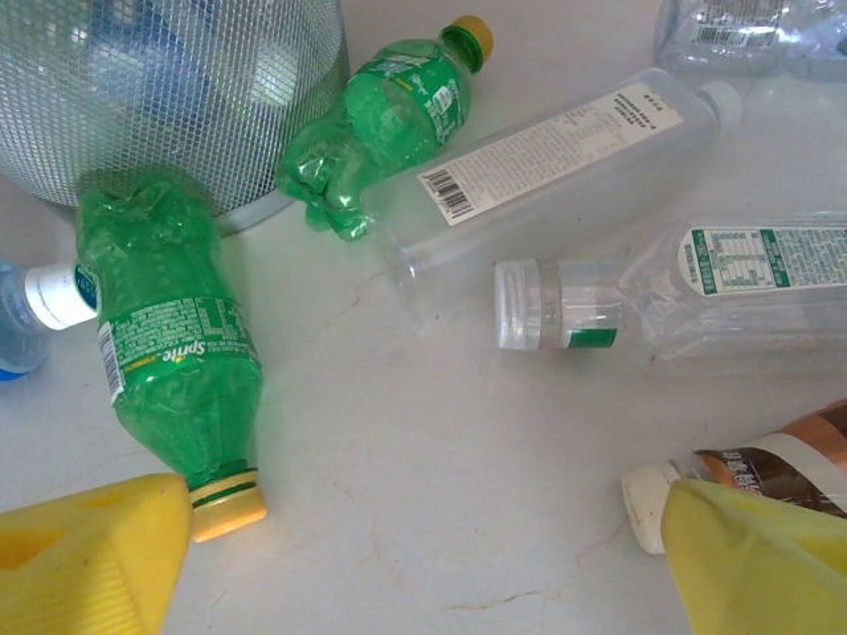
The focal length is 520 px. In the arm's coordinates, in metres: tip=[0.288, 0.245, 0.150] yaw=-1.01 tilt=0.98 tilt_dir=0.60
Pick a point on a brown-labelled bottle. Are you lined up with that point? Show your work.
Brown-labelled bottle: at (768, 463)
Spot straight below the gripper: (447, 563)
Offset right in the picture: about 0.117 m
Offset up in the picture: about 0.030 m
Picture right, in the arm's axes = (cos(yaw), sin(yaw)) = (cos(-1.01), sin(-1.01)) = (0.532, -0.847)
Picture up, in the arm's axes = (-sin(yaw), cos(yaw)) = (0.847, 0.532)
Move = offset right * picture right + offset up * picture up = 0.117 * (0.532, -0.847) + 0.030 * (0.847, 0.532) = (0.088, -0.083) m
New position = tip + move = (0.288, 0.245) + (0.088, -0.083) = (0.376, 0.162) m
Distance to move = sqrt(0.088^2 + (-0.083)^2) = 0.121 m
Lined up (within 0.02 m)? 0.121 >= 0.02, so no
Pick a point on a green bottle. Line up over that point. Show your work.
Green bottle: at (166, 330)
Spot straight below the gripper: (447, 563)
Offset right in the picture: about -0.109 m
Offset up in the picture: about 0.080 m
Picture right, in the arm's axes = (cos(yaw), sin(yaw)) = (cos(-1.01), sin(-1.01)) = (0.532, -0.847)
Picture up, in the arm's axes = (-sin(yaw), cos(yaw)) = (0.847, 0.532)
Move = offset right * picture right + offset up * picture up = -0.109 * (0.532, -0.847) + 0.080 * (0.847, 0.532) = (0.010, 0.135) m
New position = tip + move = (0.288, 0.245) + (0.010, 0.135) = (0.298, 0.380) m
Distance to move = sqrt(0.010^2 + 0.135^2) = 0.135 m
Lined up to begin with (within 0.02 m)? 0.135 >= 0.02, so no
